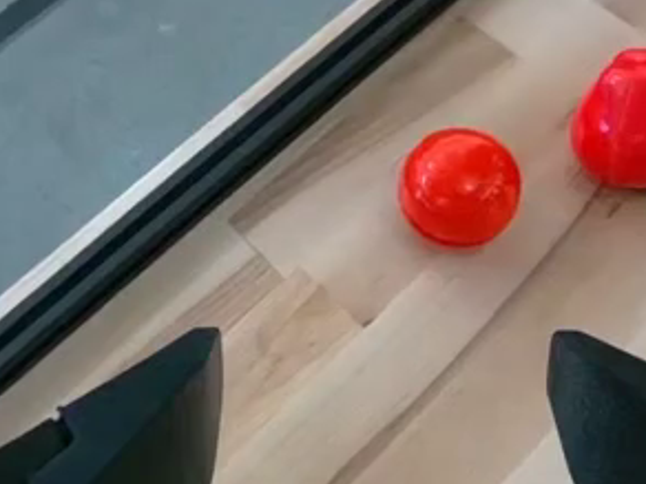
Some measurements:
**Question:** How much is the width of the red tomato seen at (x=461, y=182) (cm)? Digits only.
**Answer:** 5.1

**Question:** In this picture, how far from the camera is the red pepper seen at (x=642, y=116) (cm)? Digits only.
**Answer:** 30.3

**Question:** What is the distance between the camera and the red tomato seen at (x=461, y=182) (cm)? Digits only.
**Answer:** 30.9

